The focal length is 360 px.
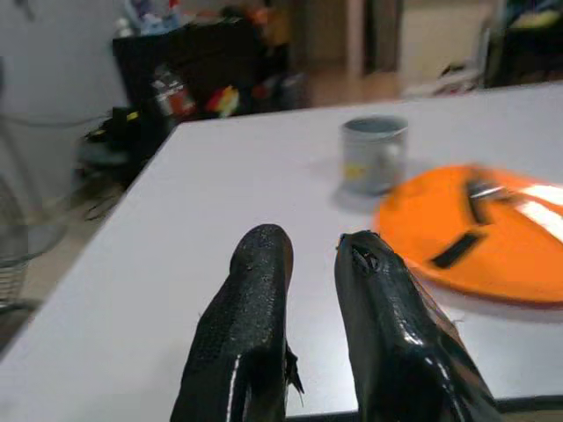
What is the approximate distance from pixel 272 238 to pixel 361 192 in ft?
1.18

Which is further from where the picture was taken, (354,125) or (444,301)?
(354,125)

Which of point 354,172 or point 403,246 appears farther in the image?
point 354,172

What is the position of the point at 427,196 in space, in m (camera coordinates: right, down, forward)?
(0.162, -0.021, 0.399)

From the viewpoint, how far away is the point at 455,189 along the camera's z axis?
405mm

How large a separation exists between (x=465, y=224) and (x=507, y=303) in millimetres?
102

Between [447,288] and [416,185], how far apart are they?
163 millimetres

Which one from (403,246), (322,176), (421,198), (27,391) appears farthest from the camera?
(322,176)

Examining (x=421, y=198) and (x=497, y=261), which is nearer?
(x=497, y=261)

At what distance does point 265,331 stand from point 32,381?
290mm

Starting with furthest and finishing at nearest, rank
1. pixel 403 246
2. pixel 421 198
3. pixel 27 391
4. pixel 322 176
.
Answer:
pixel 322 176
pixel 421 198
pixel 403 246
pixel 27 391

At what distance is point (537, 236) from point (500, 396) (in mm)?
175

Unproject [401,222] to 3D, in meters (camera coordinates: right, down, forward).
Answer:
(0.120, 0.008, 0.361)

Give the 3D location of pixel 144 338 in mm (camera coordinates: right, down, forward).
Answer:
(-110, 98, 284)

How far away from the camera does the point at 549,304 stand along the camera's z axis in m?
0.26

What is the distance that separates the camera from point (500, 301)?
10.64 inches

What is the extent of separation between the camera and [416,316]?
0.202 feet

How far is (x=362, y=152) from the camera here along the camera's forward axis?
40.1 cm

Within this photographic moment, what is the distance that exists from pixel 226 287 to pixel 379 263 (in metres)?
0.03

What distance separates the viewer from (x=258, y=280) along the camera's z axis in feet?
0.23

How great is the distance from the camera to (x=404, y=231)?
349mm

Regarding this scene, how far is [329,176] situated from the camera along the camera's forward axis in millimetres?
479

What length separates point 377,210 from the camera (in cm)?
37.3
